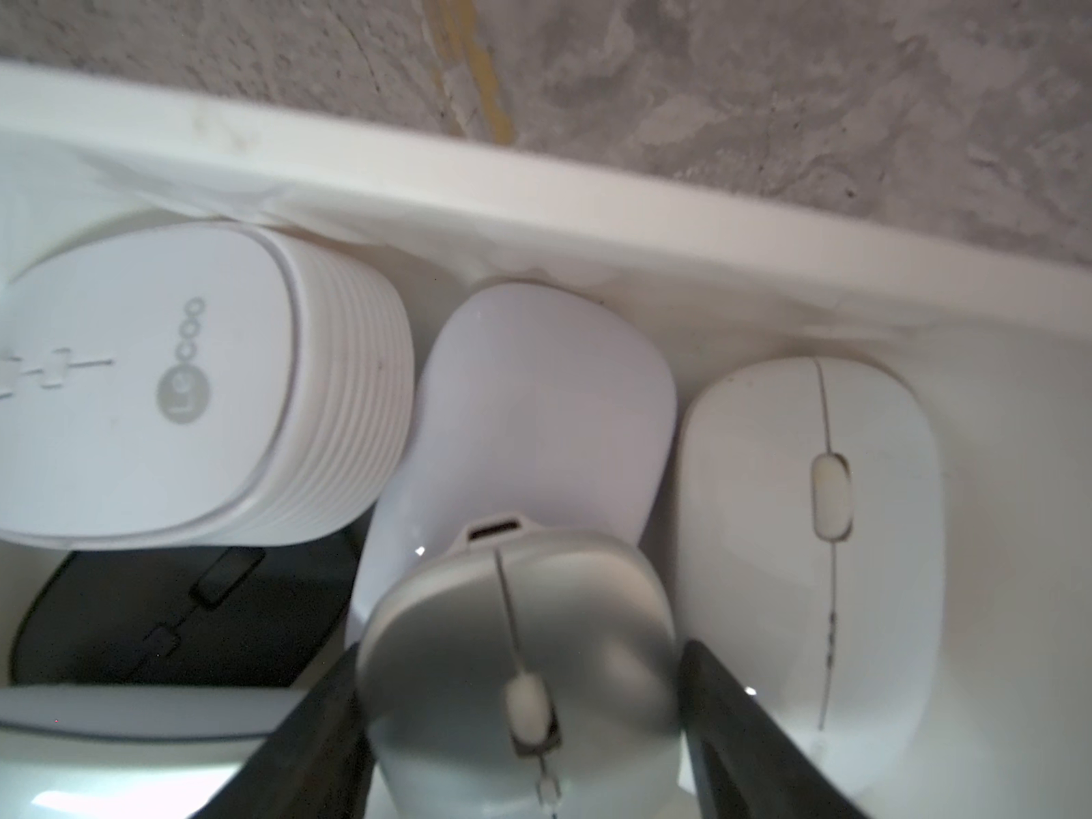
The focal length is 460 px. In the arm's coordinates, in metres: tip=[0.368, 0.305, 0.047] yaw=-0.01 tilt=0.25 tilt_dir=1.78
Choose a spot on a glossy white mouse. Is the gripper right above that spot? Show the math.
Glossy white mouse: pixel (540, 396)
Where the gripper would land: (535, 665)
Gap right in the picture ~ -0.001 m
Gap up in the picture ~ 0.052 m
Picture right, in the arm's axes = (cos(yaw), sin(yaw)) = (cos(-0.01), sin(-0.01)) = (1.000, -0.010)
Picture up, in the arm's axes = (-sin(yaw), cos(yaw)) = (0.010, 1.000)
Move = gap right * picture right + gap up * picture up = -0.001 * (1.000, -0.010) + 0.052 * (0.010, 1.000) = (0.000, 0.052) m
Goal = tip + move = (0.368, 0.305) + (0.000, 0.052) = (0.368, 0.357) m
Distance to move = sqrt(0.000**2 + 0.052**2) = 0.052 m
Lined up (within 0.02 m)? 0.052 >= 0.02, so no
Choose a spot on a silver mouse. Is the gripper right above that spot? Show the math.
Silver mouse: pixel (440, 625)
Where the gripper would land: (535, 665)
Gap right in the picture ~ -0.014 m
Gap up in the picture ~ 0.024 m
Picture right, in the arm's axes = (cos(yaw), sin(yaw)) = (cos(-0.01), sin(-0.01)) = (1.000, -0.010)
Picture up, in the arm's axes = (-sin(yaw), cos(yaw)) = (0.010, 1.000)
Move = gap right * picture right + gap up * picture up = -0.014 * (1.000, -0.010) + 0.024 * (0.010, 1.000) = (-0.014, 0.024) m
Goal = tip + move = (0.368, 0.305) + (-0.014, 0.024) = (0.354, 0.329) m
Distance to move = sqrt((-0.014)**2 + 0.024**2) = 0.028 m
Lined up (within 0.02 m)? 0.028 >= 0.02, so no
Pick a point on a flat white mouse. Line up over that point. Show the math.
Flat white mouse: pixel (811, 496)
Where the gripper would land: (535, 665)
Gap right in the picture ~ 0.055 m
Gap up in the picture ~ 0.034 m
Picture right, in the arm's axes = (cos(yaw), sin(yaw)) = (cos(-0.01), sin(-0.01)) = (1.000, -0.010)
Picture up, in the arm's axes = (-sin(yaw), cos(yaw)) = (0.010, 1.000)
Move = gap right * picture right + gap up * picture up = 0.055 * (1.000, -0.010) + 0.034 * (0.010, 1.000) = (0.055, 0.033) m
Goal = tip + move = (0.368, 0.305) + (0.055, 0.033) = (0.423, 0.338) m
Distance to move = sqrt(0.055**2 + 0.033**2) = 0.064 m
Already lined up (within 0.02 m)? 0.064 >= 0.02, so no
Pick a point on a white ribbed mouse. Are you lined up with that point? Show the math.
White ribbed mouse: pixel (138, 396)
Where the gripper would land: (535, 665)
Gap right in the picture ~ -0.066 m
Gap up in the picture ~ 0.054 m
Picture right, in the arm's axes = (cos(yaw), sin(yaw)) = (cos(-0.01), sin(-0.01)) = (1.000, -0.010)
Picture up, in the arm's axes = (-sin(yaw), cos(yaw)) = (0.010, 1.000)
Move = gap right * picture right + gap up * picture up = -0.066 * (1.000, -0.010) + 0.054 * (0.010, 1.000) = (-0.065, 0.055) m
Goal = tip + move = (0.368, 0.305) + (-0.065, 0.055) = (0.303, 0.360) m
Distance to move = sqrt((-0.065)**2 + 0.055**2) = 0.085 m
Lined up (within 0.02 m)? 0.085 >= 0.02, so no
